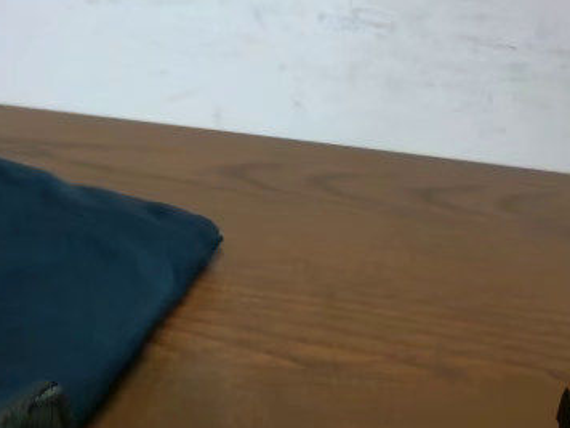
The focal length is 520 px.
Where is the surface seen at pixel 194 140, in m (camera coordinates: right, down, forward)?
(-0.098, -0.081, 0.581)

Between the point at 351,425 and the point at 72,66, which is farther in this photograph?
the point at 72,66

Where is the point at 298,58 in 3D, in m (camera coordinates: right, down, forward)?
(0.016, -0.168, 0.568)

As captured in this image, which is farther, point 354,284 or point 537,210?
point 537,210

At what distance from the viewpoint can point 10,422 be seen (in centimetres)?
7.9

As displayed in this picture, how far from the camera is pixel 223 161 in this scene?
21.52 inches

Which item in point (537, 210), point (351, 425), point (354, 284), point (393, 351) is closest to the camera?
point (351, 425)

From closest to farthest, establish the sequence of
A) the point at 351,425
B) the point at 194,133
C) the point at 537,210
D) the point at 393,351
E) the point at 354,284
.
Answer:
the point at 351,425 < the point at 393,351 < the point at 354,284 < the point at 537,210 < the point at 194,133

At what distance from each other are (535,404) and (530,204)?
29.4cm

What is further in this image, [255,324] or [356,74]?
[356,74]

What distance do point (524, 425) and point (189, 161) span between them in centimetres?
38.3

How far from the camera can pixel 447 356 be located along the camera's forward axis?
337 millimetres

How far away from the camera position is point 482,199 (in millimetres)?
546

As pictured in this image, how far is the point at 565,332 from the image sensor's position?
37.1 cm

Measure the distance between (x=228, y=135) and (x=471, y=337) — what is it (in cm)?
36.4

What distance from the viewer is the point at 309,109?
0.598 m

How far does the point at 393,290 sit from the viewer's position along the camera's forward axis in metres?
0.391

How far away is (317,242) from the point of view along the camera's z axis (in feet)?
1.429

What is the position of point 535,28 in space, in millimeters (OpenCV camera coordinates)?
(272, -201, 547)

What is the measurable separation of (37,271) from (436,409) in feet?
0.840

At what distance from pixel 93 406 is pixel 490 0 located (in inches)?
20.55

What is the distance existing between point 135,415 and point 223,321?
85 millimetres

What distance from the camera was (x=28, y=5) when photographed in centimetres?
54.6
